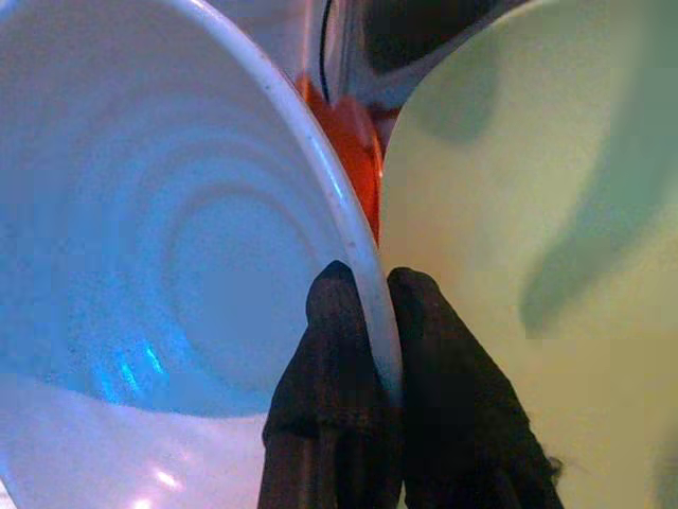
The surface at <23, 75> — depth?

11 centimeters.

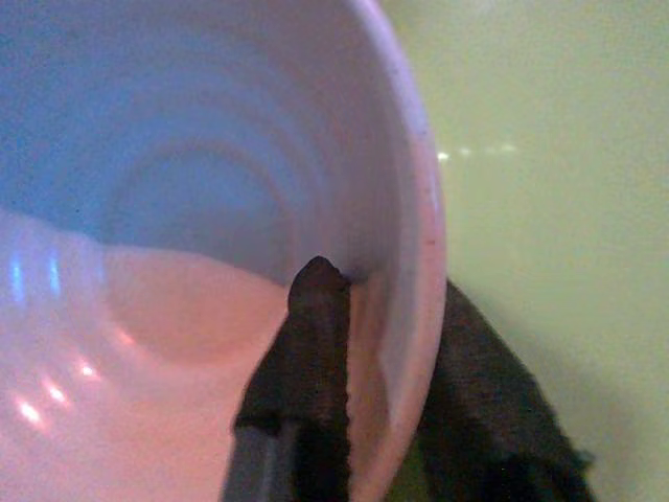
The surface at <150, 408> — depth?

12 centimeters.

